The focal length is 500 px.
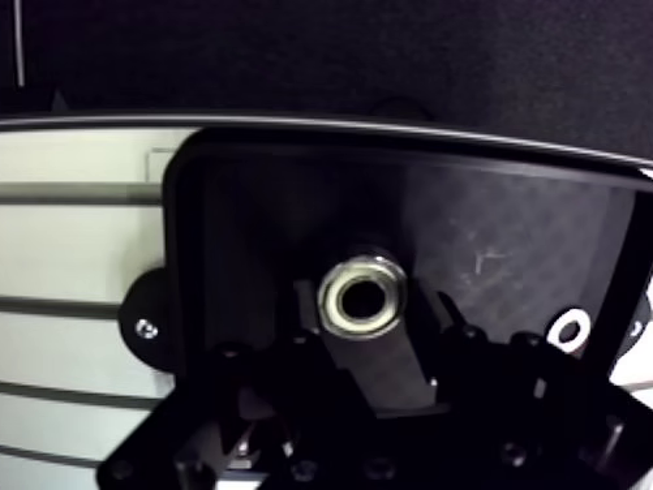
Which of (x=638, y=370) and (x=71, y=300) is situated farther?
(x=638, y=370)

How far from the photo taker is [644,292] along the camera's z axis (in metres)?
0.190

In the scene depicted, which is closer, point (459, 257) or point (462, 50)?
point (459, 257)

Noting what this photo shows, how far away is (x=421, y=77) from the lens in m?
1.114

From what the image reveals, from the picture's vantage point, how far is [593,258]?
0.195 metres

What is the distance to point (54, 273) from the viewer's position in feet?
0.576

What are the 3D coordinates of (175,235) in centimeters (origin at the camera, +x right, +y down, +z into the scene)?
(-4.7, -0.3, 15.2)

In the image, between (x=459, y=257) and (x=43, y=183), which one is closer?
(x=43, y=183)

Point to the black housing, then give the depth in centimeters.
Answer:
(246, 222), 17.1 centimeters

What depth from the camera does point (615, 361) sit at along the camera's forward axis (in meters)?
0.203

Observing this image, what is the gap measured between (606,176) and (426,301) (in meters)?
0.087

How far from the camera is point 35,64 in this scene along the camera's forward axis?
0.983 m

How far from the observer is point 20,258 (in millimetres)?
171

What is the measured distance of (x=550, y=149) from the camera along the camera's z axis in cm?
17.9

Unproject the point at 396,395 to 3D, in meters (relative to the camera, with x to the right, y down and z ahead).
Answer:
(0.031, 0.065, 0.210)

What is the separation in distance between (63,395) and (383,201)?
17.1cm

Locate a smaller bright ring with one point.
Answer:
[567,326]

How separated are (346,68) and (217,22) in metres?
0.307

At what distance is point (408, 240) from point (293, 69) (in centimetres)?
98.2
